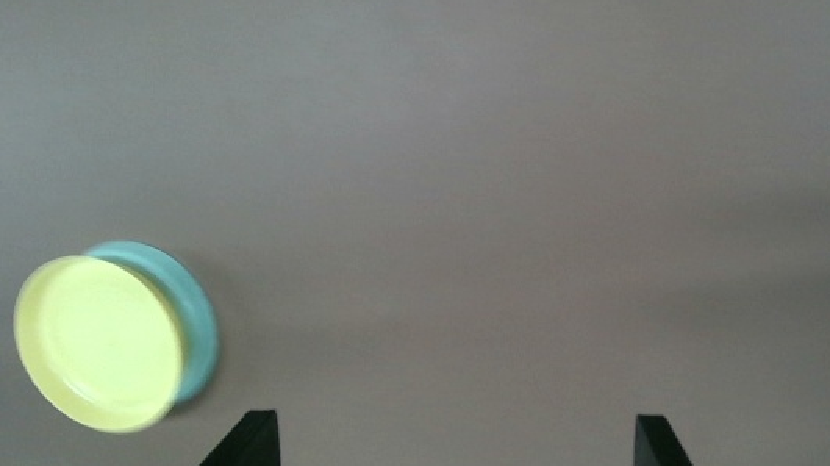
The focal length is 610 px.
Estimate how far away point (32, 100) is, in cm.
60.9
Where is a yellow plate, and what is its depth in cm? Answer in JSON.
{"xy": [99, 338], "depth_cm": 60.0}
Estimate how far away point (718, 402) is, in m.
0.54
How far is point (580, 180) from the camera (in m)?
0.53
